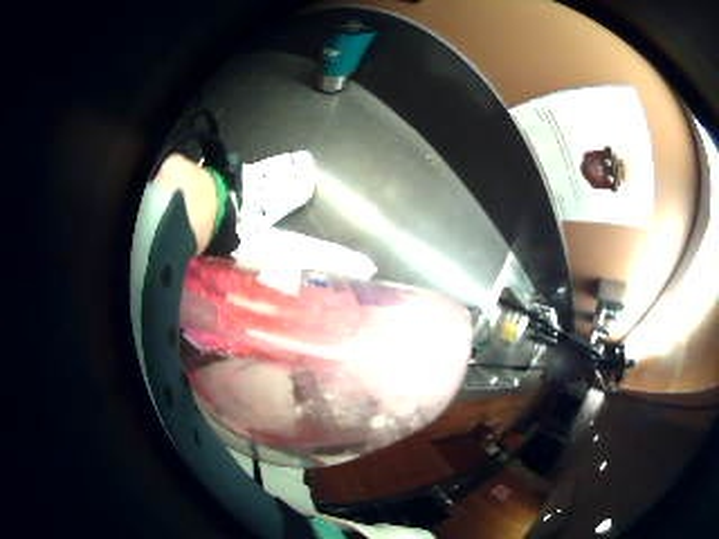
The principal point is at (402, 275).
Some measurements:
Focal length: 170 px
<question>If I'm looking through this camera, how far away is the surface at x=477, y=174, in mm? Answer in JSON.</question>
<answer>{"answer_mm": 352}</answer>
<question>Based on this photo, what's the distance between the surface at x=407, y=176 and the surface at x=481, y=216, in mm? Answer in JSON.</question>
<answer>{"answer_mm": 263}</answer>
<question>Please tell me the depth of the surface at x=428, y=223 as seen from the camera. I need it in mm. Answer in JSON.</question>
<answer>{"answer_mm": 387}</answer>
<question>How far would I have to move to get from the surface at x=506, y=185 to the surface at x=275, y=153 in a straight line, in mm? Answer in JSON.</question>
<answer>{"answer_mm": 504}</answer>
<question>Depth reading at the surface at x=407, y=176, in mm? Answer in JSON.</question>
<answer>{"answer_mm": 351}</answer>
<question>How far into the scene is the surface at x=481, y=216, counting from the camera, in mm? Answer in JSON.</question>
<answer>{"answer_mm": 471}</answer>
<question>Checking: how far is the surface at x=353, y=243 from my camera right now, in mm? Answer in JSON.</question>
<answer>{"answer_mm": 322}</answer>
